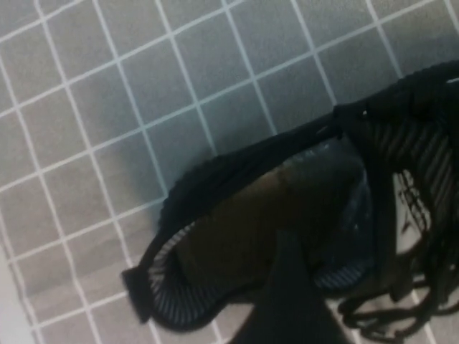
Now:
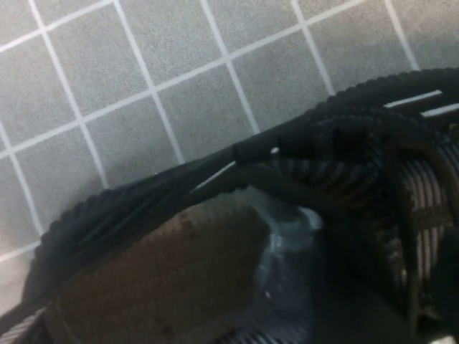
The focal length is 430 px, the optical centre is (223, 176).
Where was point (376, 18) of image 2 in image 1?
[438, 17]
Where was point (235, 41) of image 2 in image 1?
[321, 38]
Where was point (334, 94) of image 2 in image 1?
[403, 77]
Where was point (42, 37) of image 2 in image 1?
[170, 40]
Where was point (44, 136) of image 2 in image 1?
[169, 116]
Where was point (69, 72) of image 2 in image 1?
[189, 66]
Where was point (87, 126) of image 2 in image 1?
[202, 108]
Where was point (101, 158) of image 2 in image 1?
[212, 132]
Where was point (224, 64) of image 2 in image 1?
[312, 56]
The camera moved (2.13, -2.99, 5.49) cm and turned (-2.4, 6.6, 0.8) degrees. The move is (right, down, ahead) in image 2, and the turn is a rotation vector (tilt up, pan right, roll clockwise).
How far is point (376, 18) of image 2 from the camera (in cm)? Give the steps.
In image 1: (438, 17)
Lens distortion: small
Corrected for the turn = (438, 17) rotated by (2.4, -6.6, -0.8) degrees = (380, 2)
Parallax in y = 2 − 18 = -16 px
Pixels from centre = 2 − 176 = -174 px
Depth = (focal length × move down − pixels from centre × move ahead) ÷ parallax = (430 × (-2.99) − (-174) × 5.49) ÷ (-16) = (-1285.7 − (-955.26)) ÷ (-16) = -330.44 ÷ (-16) = 20.7 cm
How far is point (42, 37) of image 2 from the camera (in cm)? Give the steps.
In image 1: (170, 40)
Lens distortion: small
Corrected for the turn = (170, 40) rotated by (2.4, -6.6, -0.8) degrees = (115, 18)
Parallax in x = 115 − 42 = 73 px
Pixels from centre = 115 − 223 = -108 px
Depth = (focal length × move right − pixels from centre × move ahead) ÷ parallax = (430 × 2.13 − (-108) × 5.49) ÷ 73 = (915.9 − (-592.92)) ÷ 73 = 1508.82 ÷ 73 = 20.7 cm
